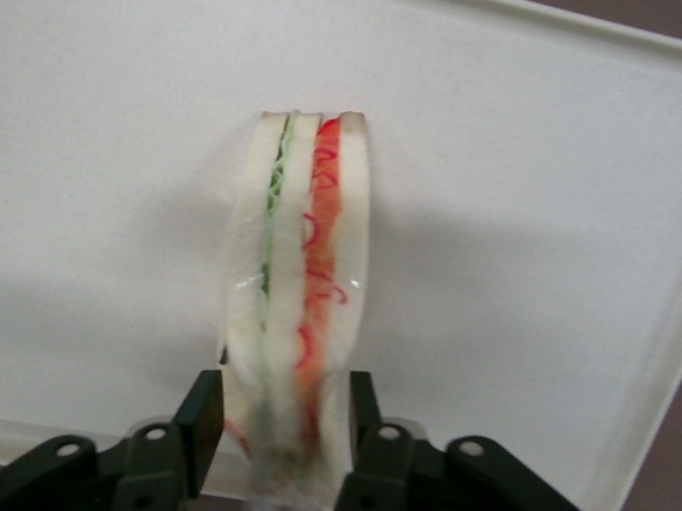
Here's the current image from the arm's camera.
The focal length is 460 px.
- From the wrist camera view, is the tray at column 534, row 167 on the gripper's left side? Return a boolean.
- false
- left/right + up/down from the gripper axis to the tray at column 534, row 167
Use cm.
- right 11.2 centimetres and up 7.9 centimetres
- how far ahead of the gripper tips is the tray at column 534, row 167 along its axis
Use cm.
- roughly 6.6 centimetres
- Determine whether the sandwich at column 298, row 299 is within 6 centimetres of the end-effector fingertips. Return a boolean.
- true
